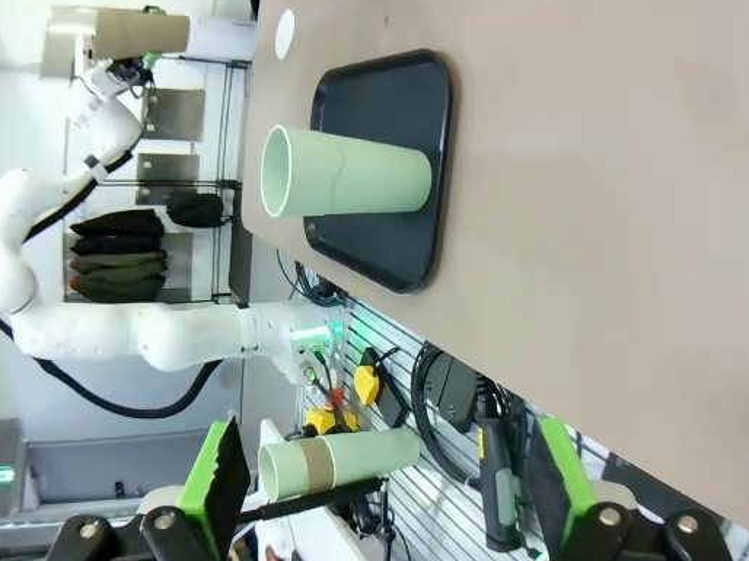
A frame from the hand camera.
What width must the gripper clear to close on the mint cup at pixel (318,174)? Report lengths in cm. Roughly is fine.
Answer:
7 centimetres.
